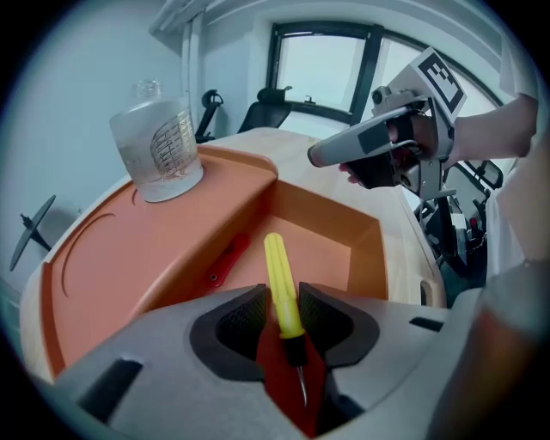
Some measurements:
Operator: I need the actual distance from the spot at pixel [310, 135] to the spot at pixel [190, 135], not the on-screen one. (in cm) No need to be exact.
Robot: 139
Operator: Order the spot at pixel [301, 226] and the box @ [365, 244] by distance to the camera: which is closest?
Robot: box @ [365, 244]
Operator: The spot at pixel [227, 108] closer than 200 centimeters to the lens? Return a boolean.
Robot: true
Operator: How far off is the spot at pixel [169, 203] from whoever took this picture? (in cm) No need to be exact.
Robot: 9
